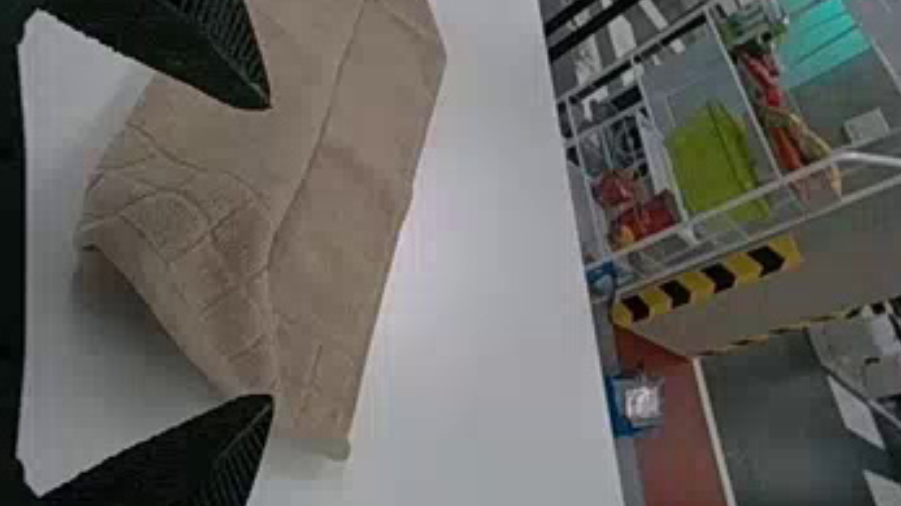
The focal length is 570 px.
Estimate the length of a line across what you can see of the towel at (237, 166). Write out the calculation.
Real size ≈ 19.7 cm
Edge pixels: (118, 137), (406, 208)
Size in the image = sqrt((406 - 118)^2 + (208 - 137)^2) = 297 px
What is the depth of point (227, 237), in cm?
30.6
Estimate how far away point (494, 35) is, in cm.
72.0
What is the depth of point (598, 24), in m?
2.512
